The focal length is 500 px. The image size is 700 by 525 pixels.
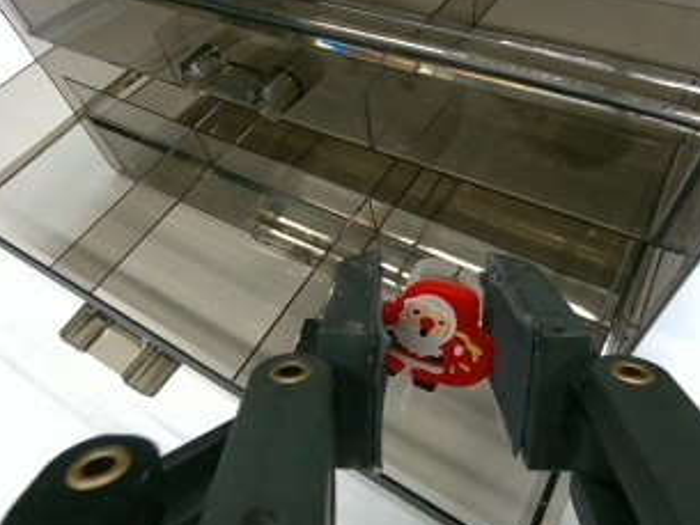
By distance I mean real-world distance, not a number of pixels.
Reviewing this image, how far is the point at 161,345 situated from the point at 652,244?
0.373ft

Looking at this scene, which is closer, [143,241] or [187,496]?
[187,496]

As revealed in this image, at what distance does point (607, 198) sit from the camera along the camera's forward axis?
0.100 metres

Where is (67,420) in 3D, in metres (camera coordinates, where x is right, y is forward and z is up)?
(-0.096, 0.178, -0.054)

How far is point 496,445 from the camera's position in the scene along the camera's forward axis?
151mm

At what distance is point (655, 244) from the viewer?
0.101 metres

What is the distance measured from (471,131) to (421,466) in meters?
0.101

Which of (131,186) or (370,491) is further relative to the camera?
(131,186)

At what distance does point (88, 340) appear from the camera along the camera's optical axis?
0.444 feet

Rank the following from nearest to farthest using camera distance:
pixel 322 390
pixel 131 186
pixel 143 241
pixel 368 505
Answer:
1. pixel 322 390
2. pixel 368 505
3. pixel 143 241
4. pixel 131 186

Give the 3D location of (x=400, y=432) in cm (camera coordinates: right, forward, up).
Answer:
(1.6, 15.8, -5.4)

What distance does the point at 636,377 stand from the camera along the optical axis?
0.065m

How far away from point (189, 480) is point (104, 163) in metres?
0.231

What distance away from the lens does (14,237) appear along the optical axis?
9.22 inches

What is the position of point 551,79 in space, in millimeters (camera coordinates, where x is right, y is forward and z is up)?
(37, 87, 33)

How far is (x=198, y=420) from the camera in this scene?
0.171 m

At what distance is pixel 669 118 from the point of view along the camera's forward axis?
0.261 ft

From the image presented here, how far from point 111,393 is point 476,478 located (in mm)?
128

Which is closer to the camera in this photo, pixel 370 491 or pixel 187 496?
pixel 187 496

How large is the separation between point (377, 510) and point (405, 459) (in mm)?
17

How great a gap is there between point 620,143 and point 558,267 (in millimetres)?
101

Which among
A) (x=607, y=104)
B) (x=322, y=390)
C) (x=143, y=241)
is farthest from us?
(x=143, y=241)

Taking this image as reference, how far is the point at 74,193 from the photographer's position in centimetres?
24.7
